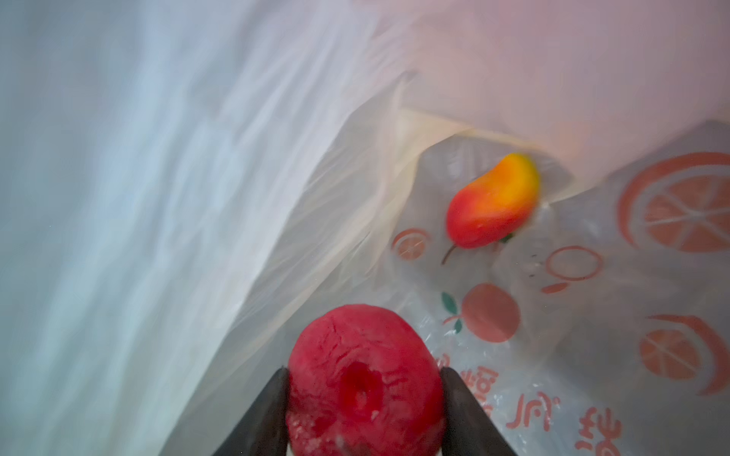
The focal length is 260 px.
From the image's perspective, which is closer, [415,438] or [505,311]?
[415,438]

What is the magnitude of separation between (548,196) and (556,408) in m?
0.164

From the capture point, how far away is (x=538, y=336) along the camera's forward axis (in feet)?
0.662

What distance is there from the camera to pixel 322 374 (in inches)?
3.13

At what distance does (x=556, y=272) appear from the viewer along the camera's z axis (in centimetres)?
21.6

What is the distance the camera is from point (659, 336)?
17.5 centimetres

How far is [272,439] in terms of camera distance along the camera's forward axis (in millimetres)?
75

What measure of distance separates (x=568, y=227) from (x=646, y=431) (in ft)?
0.450

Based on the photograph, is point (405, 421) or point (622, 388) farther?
point (622, 388)

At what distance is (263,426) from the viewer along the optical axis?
6.8 cm

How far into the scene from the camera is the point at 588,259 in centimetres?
21.0

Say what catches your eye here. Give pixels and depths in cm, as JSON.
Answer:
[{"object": "red-yellow fruit", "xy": [493, 201], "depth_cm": 23.6}, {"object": "round bumpy red fruit", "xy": [363, 379], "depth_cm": 7.9}]

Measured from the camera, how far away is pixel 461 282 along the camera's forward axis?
0.244 meters

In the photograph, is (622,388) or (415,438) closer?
(415,438)

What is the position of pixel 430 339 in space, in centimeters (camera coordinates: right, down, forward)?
(6.4, 9.0, 23.3)

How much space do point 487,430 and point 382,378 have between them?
0.029 metres

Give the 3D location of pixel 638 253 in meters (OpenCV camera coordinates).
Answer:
(0.216, 0.015, 0.199)

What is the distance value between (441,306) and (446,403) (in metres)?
0.169
